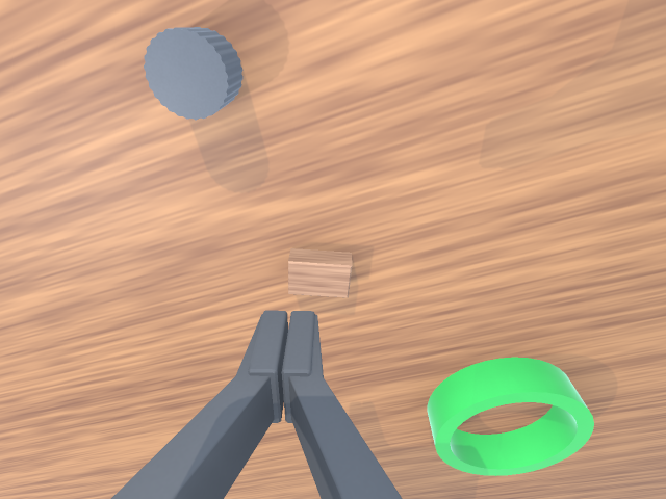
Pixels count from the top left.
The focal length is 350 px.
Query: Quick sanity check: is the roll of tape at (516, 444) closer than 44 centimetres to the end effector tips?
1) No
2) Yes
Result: 2)
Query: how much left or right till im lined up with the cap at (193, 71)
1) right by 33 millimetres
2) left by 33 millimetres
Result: 2)
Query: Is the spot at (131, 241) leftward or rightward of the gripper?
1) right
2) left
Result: 2)
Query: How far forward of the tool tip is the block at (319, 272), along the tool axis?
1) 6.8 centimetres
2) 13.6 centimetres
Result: 1)
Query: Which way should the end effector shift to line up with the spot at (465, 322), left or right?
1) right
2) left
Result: 1)
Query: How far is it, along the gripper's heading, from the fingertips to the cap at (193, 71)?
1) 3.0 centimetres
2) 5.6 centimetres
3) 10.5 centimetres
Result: 2)
